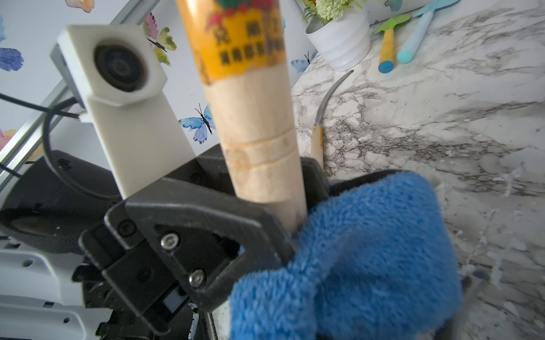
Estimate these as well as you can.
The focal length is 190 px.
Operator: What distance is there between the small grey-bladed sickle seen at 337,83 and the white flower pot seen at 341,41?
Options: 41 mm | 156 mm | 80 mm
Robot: 80 mm
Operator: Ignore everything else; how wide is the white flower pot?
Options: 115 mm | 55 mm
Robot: 115 mm
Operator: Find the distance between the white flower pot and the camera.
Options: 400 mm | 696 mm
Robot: 400 mm
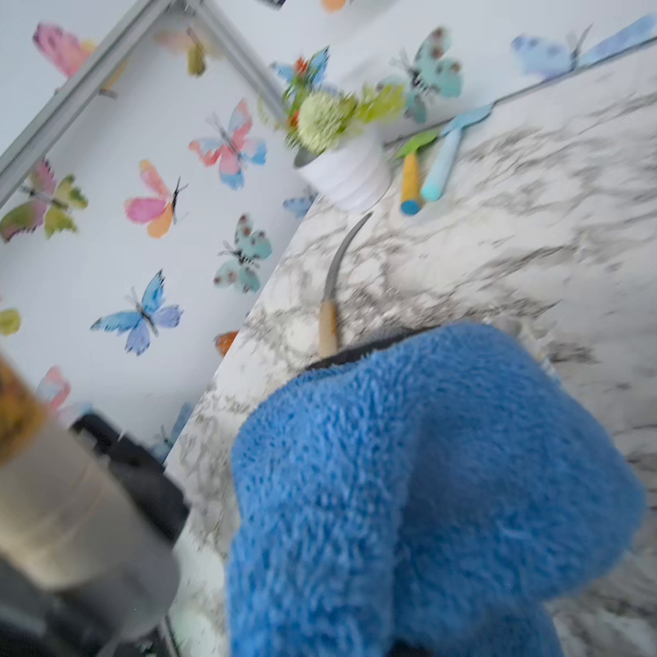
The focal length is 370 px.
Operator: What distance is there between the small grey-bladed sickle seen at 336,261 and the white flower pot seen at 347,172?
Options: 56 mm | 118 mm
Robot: 118 mm
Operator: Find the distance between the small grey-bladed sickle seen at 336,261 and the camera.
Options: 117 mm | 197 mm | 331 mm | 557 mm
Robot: 557 mm
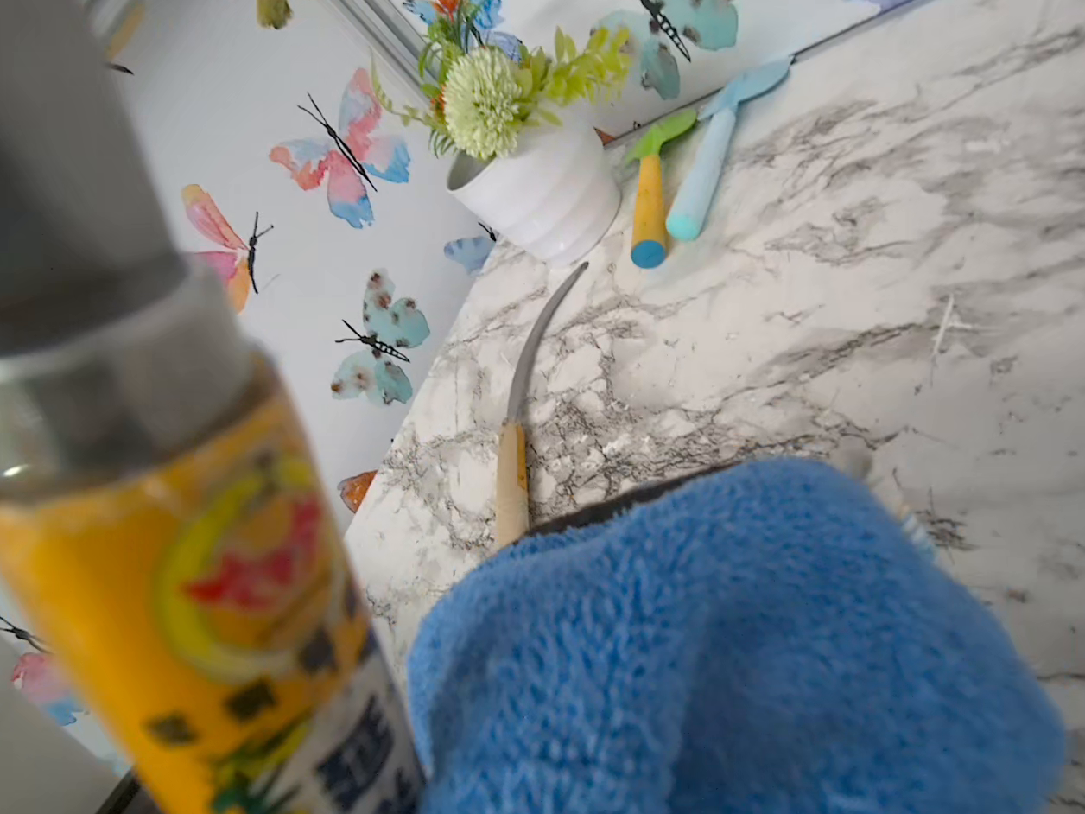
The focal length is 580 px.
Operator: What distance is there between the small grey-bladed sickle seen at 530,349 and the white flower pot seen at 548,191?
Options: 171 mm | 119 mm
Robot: 119 mm
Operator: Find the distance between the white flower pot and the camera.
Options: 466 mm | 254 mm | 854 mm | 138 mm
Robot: 466 mm
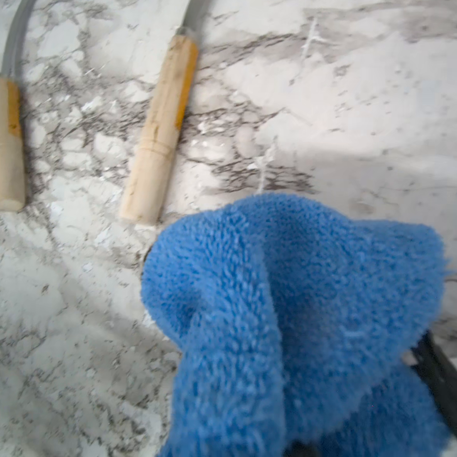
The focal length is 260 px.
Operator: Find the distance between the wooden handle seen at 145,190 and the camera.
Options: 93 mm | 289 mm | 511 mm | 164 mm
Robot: 164 mm
